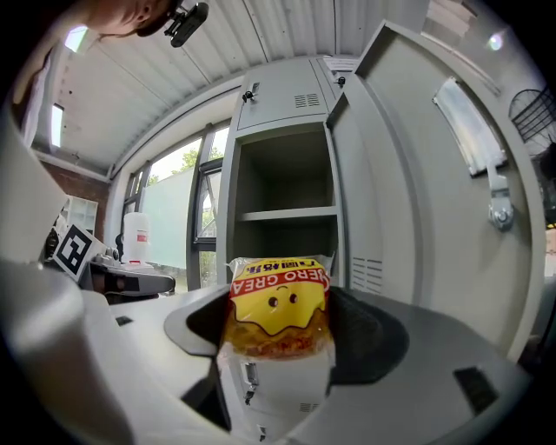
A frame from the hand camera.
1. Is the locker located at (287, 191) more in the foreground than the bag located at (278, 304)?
no
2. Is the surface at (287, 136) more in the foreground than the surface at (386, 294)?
no
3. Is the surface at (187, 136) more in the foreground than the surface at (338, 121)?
no
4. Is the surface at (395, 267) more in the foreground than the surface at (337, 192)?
yes
